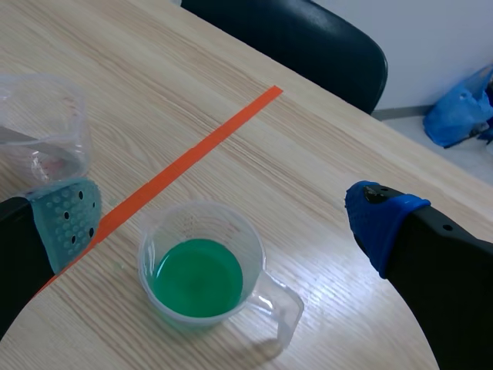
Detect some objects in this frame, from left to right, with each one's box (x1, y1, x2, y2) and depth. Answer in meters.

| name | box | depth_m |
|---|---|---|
| clear plastic measuring cup | [0, 74, 91, 185] | 0.355 |
| orange tape strip | [37, 86, 283, 294] | 0.313 |
| clear plastic measuring cup | [139, 202, 304, 348] | 0.245 |
| black chair | [182, 0, 387, 113] | 0.539 |
| blue plastic bag | [424, 65, 493, 146] | 1.546 |

